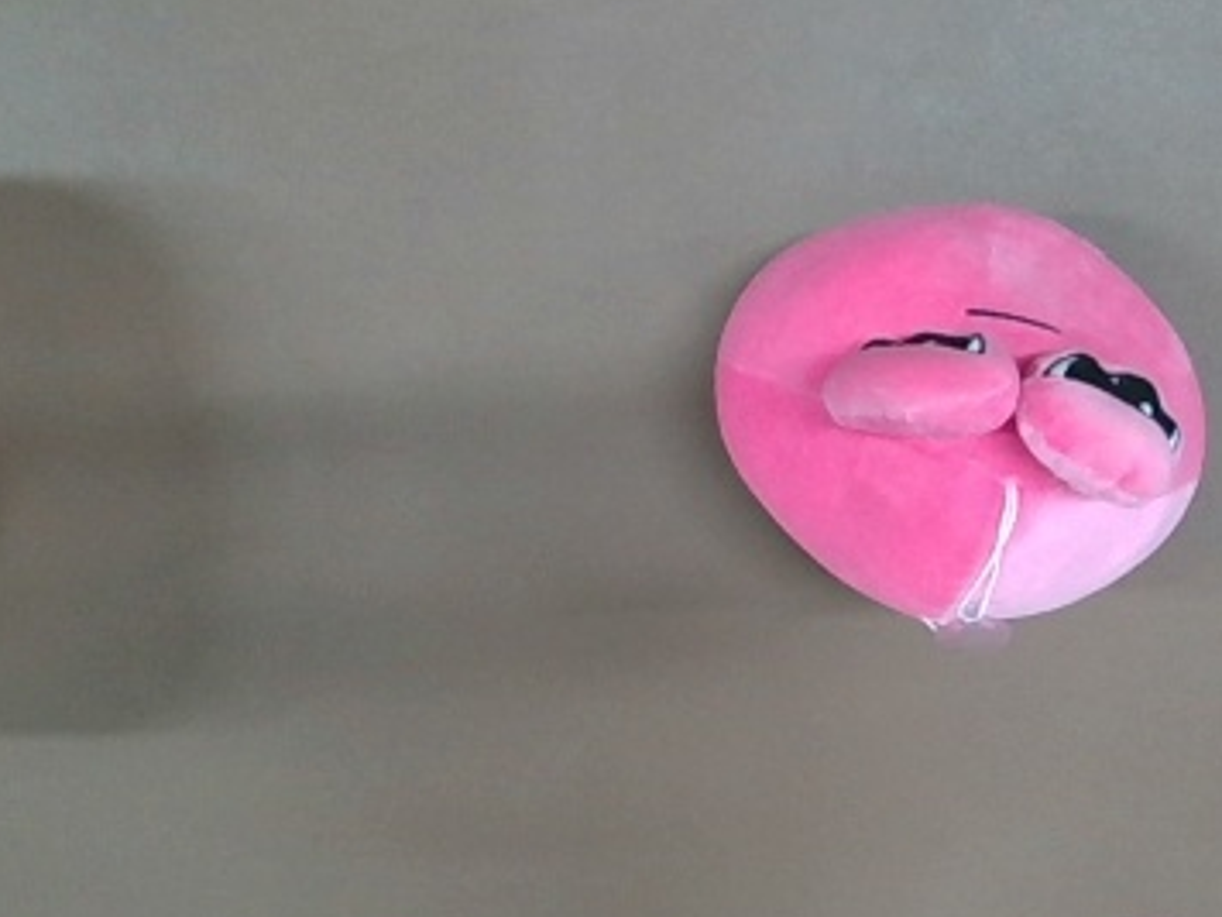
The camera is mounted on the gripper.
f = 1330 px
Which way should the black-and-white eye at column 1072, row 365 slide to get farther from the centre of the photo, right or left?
right
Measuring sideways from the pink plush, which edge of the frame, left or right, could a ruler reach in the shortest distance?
right
